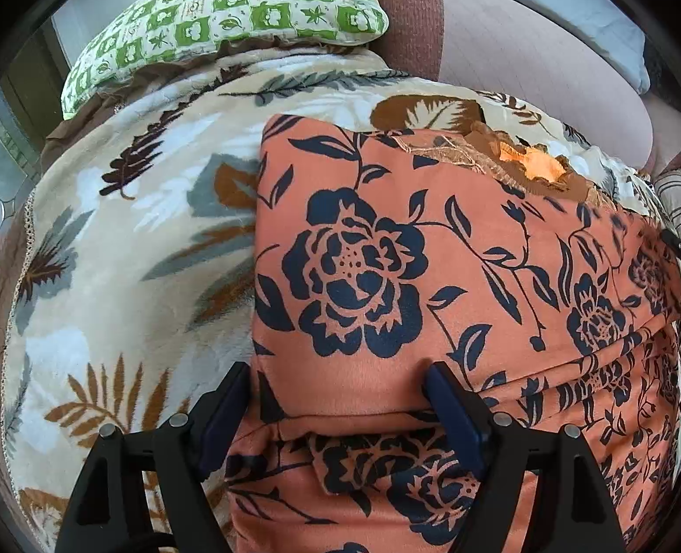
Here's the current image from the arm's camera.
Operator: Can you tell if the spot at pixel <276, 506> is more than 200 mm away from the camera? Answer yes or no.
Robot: no
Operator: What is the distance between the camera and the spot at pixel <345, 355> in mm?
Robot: The camera is 104 mm from the spot at pixel <345, 355>.
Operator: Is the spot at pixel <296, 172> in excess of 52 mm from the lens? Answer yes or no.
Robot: yes
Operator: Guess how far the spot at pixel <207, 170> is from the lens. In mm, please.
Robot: Looks like 174 mm.
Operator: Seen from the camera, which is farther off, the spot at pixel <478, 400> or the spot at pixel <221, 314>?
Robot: The more distant is the spot at pixel <221, 314>.
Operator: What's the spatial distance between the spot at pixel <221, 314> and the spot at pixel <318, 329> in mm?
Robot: Best guess: 58 mm.
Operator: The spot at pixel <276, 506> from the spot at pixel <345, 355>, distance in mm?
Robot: Close to 73 mm.
